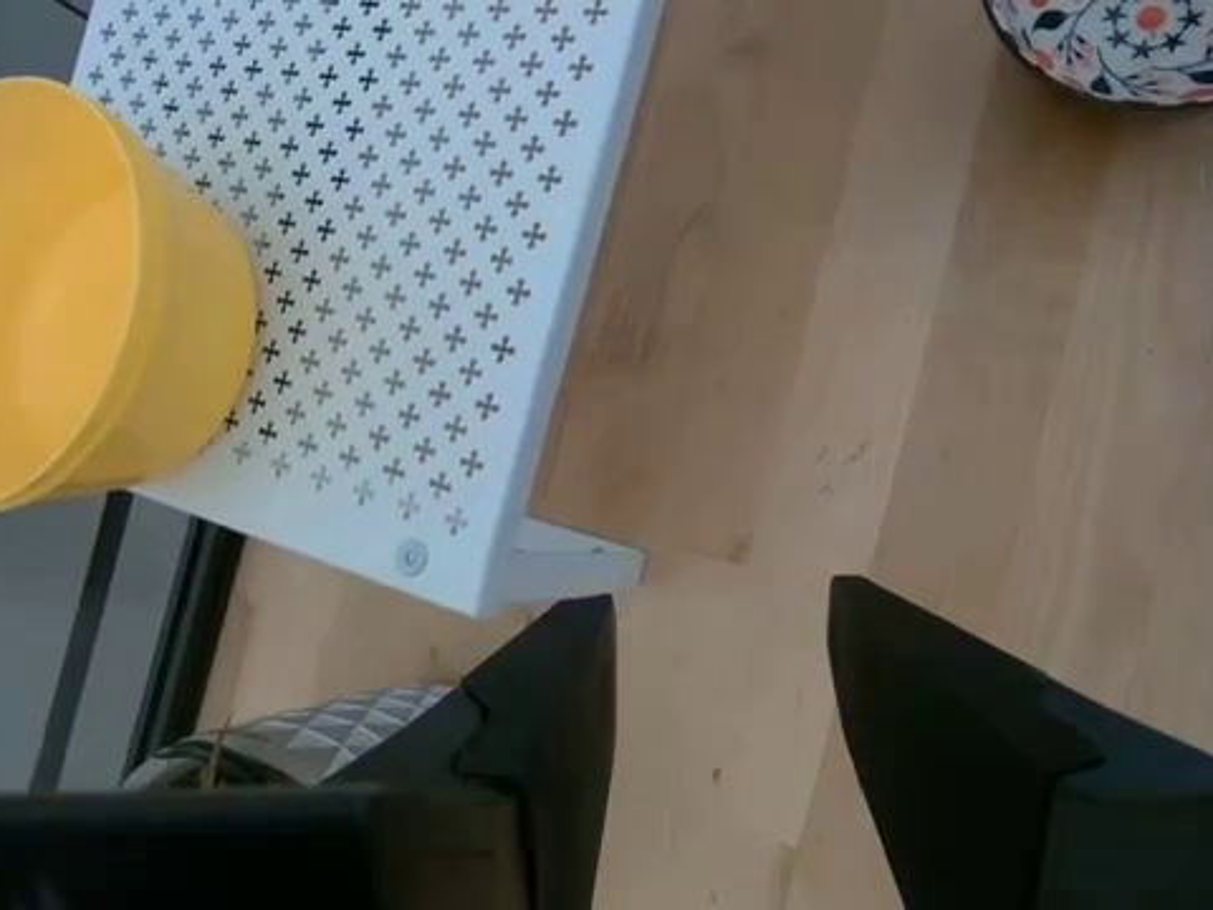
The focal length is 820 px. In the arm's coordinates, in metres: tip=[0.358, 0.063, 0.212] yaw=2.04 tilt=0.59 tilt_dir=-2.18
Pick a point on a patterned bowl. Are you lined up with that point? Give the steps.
Patterned bowl: at (1133, 51)
Going straight down, the gripper lands at: (839, 603)
Error right in the image ≈ 0.113 m
Error up in the image ≈ 0.197 m
Image right, in the arm's axes = (cos(yaw), sin(yaw)) = (cos(2.04), sin(2.04)) = (-0.452, 0.892)
Image up, in the arm's axes = (-sin(yaw), cos(yaw)) = (-0.892, -0.452)
Move = error right × image right + error up × image up = 0.113 × (-0.452, 0.892) + 0.197 × (-0.892, -0.452) = (-0.227, 0.012) m
Target = tip + move = (0.358, 0.063) + (-0.227, 0.012) = (0.131, 0.075) m
Distance to move = √((-0.227)² + 0.012²) = 0.227 m
Lined up (within 0.02 m)? 0.227 ≥ 0.02, so no
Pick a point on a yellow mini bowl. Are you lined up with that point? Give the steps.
Yellow mini bowl: at (44, 319)
Going straight down, the gripper lands at: (839, 603)
Error right in the image ≈ -0.236 m
Error up in the image ≈ 0.090 m
Image right, in the arm's axes = (cos(yaw), sin(yaw)) = (cos(2.04), sin(2.04)) = (-0.452, 0.892)
Image up, in the arm's axes = (-sin(yaw), cos(yaw)) = (-0.892, -0.452)
Move = error right × image right + error up × image up = -0.236 × (-0.452, 0.892) + 0.090 × (-0.892, -0.452) = (0.026, -0.251) m
Target = tip + move = (0.358, 0.063) + (0.026, -0.251) = (0.384, -0.188) m
Distance to move = √(0.026² + (-0.251)²) = 0.252 m
Lined up (within 0.02 m)? 0.252 ≥ 0.02, so no
